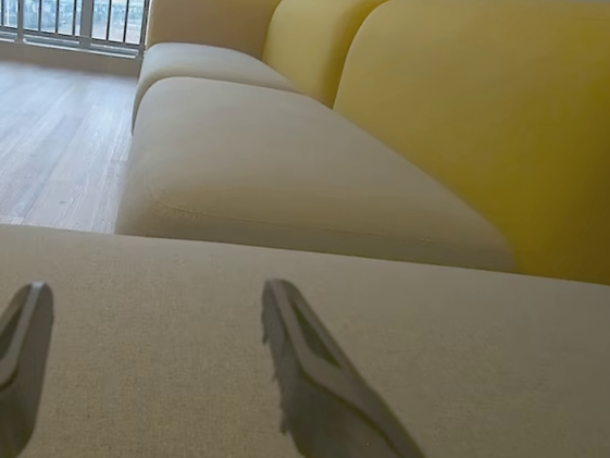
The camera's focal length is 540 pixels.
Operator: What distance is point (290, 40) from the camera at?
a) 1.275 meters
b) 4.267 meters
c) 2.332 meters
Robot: c)
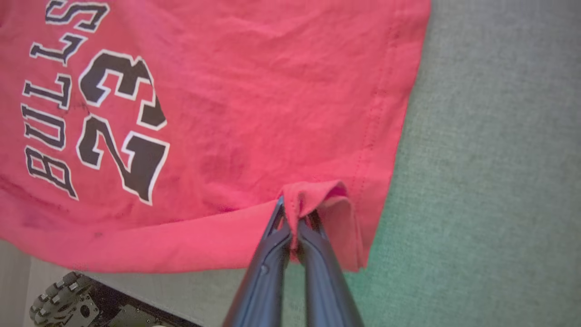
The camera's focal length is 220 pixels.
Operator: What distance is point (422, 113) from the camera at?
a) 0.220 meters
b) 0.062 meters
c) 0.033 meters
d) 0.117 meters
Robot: d)
